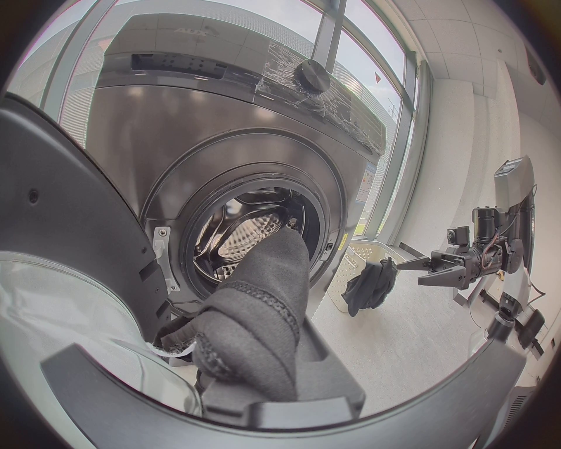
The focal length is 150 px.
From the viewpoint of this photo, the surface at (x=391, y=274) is 62 centimeters away.
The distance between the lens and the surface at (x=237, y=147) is 19 centimeters.
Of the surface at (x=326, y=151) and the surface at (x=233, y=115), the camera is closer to the surface at (x=233, y=115).
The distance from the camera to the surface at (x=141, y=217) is 16 centimeters.
